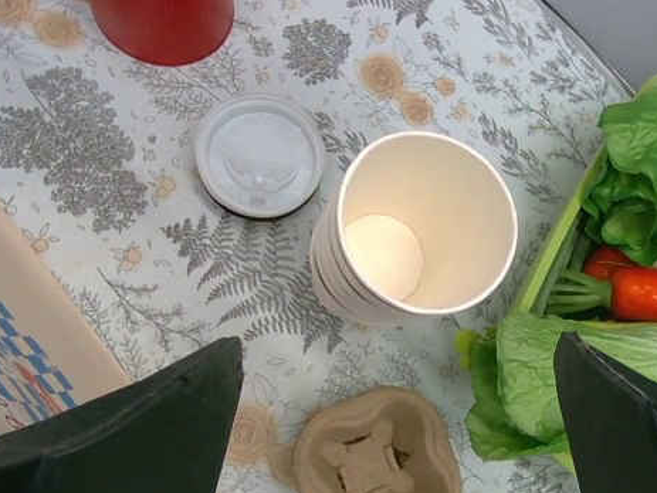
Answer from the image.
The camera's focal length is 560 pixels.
<question>is the white lid within 20 cm of the gripper fingertips, measured straight-line?
A. No
B. Yes</question>
<answer>A</answer>
<question>To put the white lid where the brown moulded-pulp cup carrier is, should it go right or left in the photo?
A. right
B. left</question>
<answer>A</answer>
<question>After a forward step of 4 cm, would the gripper's fingertips sit beyond the brown moulded-pulp cup carrier?
A. No
B. Yes</question>
<answer>A</answer>
